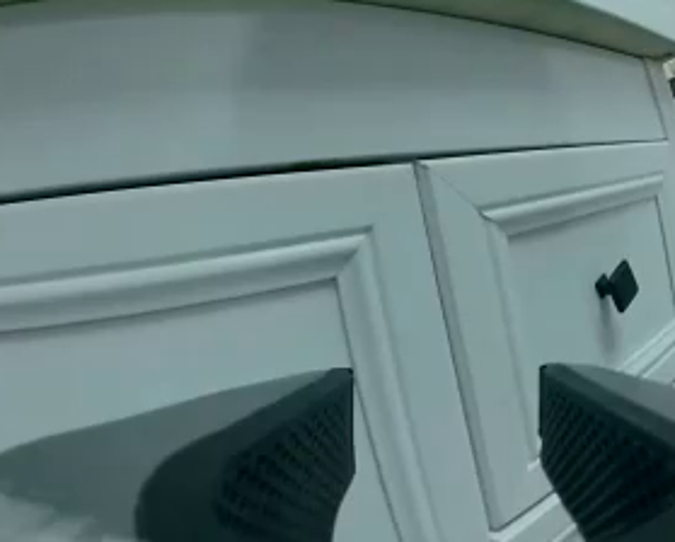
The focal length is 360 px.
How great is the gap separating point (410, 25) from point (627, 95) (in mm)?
227

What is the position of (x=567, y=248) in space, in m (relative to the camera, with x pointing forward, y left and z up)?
(0.214, -0.152, 0.010)

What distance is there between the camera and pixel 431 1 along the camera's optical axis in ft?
0.547

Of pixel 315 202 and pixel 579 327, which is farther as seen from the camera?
pixel 579 327

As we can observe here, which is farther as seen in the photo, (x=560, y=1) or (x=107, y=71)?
(x=560, y=1)

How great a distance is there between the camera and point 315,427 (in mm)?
90

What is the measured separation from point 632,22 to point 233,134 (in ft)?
1.029

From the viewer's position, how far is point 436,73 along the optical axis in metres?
0.180

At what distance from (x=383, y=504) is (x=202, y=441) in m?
0.154

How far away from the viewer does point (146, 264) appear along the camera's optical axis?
5.98 inches

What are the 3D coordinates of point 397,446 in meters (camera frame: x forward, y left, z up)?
(0.183, -0.027, -0.089)

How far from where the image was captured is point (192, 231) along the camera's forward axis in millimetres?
155

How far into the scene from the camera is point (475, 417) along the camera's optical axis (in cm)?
19.3

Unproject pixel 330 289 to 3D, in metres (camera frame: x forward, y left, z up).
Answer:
(0.175, 0.003, -0.009)

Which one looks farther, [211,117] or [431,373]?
[431,373]

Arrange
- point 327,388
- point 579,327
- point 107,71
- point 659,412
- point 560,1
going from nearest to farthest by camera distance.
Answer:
point 659,412 → point 327,388 → point 107,71 → point 560,1 → point 579,327

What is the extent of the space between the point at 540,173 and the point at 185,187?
19.9 centimetres

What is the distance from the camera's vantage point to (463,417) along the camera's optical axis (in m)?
0.191

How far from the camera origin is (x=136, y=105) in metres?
0.145

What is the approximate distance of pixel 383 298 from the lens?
0.178 metres

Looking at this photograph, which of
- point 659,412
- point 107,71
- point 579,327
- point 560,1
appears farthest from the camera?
point 579,327

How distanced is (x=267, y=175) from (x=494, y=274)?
13.1 cm

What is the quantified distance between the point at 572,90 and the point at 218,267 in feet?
0.863
